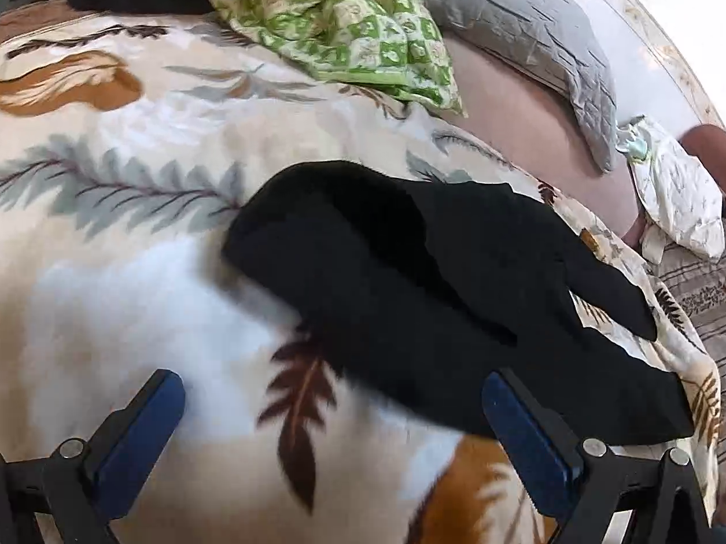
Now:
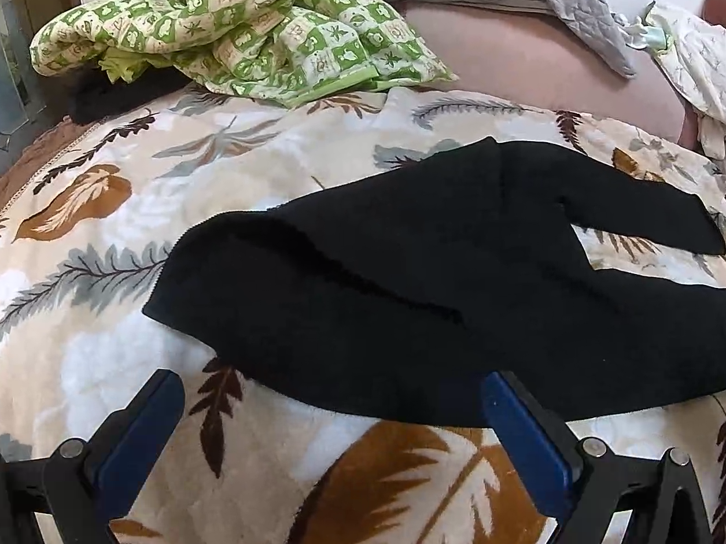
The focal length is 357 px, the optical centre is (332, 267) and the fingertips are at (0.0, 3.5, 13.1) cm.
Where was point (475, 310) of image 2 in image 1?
[522, 337]
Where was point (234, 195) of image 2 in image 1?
[309, 143]
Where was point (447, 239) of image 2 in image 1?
[501, 263]
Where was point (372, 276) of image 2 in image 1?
[452, 281]
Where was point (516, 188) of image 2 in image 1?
[534, 236]
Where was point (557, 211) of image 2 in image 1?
[560, 267]
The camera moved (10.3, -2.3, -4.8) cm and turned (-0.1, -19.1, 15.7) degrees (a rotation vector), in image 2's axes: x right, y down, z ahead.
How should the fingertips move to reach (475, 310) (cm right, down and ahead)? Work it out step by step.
In image 1: (522, 337)
Lens distortion: too large to triangulate
Depth by eye ≈ 19.8 cm
Right of the camera ≈ 8.4 cm
Down from the camera ≈ 2.5 cm
From the fingertips = (right, down, depth) - fingertips = (8.4, 2.5, 19.8) - (0.0, 3.5, 13.1) = (8.4, -1.0, 6.7) cm
Would closing now pinch that exact spot? no
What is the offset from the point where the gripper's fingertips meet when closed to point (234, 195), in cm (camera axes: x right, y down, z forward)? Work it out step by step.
In image 1: (309, 143)
Lens distortion: small
Without the rotation = (309, 143) rotated by (0.1, 19.1, -15.7) degrees = (395, 135)
Shift in x = 395 - 234 = 161 px
Pixels from centre = 395 - 332 = 63 px
Depth = (focal length · move right - pixels from centre · move ahead) / shift = (357 · 10.3 - 63 · (-4.8)) / 161 = (3677.1 - (-302.4)) / 161 = 3979.5 / 161 = 24.7 cm
Right of the camera ≈ -7.1 cm
Down from the camera ≈ -5.2 cm
From the fingertips = (right, down, depth) - fingertips = (-7.1, -5.2, 24.7) - (0.0, 3.5, 13.1) = (-7.1, -8.7, 11.6) cm
Would closing now pinch that exact spot? no
